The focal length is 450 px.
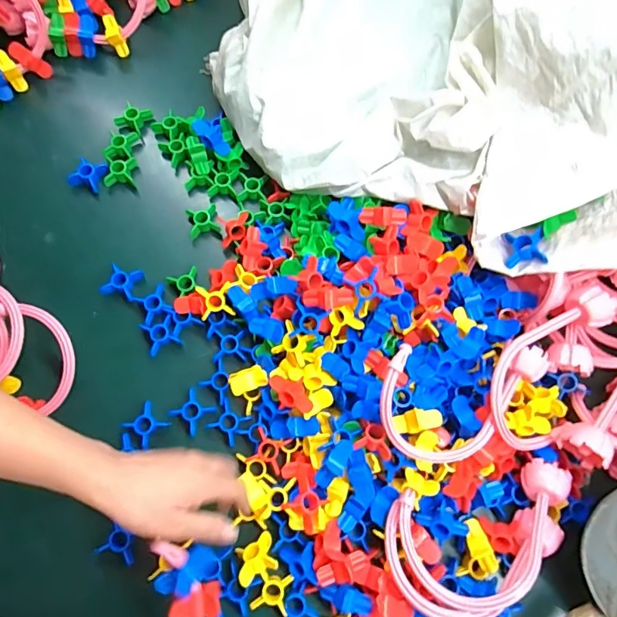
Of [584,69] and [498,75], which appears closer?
[584,69]

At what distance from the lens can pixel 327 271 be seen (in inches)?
20.03

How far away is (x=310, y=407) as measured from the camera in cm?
49.9

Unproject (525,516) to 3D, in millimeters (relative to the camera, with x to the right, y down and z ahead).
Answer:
(244, 233, 502)

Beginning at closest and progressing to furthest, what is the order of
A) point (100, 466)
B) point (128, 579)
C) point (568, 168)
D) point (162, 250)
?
point (100, 466) < point (568, 168) < point (128, 579) < point (162, 250)

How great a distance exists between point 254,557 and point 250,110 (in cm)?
52.6

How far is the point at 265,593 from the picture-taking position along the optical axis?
479mm

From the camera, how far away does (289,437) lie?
19.94 inches

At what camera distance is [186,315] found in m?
0.56

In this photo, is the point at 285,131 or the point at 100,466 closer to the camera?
the point at 100,466

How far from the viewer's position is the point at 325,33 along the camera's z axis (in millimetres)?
552

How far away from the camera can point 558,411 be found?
1.699 ft

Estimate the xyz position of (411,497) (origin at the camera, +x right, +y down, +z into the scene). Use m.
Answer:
(0.111, 0.204, 0.481)

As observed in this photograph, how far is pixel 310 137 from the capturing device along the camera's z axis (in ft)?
1.85

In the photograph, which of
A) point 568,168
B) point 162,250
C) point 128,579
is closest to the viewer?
point 568,168

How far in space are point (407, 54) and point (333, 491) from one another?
20.69 inches

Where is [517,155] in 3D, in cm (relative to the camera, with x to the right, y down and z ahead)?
(22.3, -16.3, 47.7)

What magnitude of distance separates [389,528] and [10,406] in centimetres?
38.3

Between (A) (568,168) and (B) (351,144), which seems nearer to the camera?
(A) (568,168)

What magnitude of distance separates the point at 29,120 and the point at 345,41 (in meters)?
0.48

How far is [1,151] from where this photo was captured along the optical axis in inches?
25.67

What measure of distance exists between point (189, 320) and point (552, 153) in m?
0.44

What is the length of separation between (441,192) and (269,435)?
1.138 feet
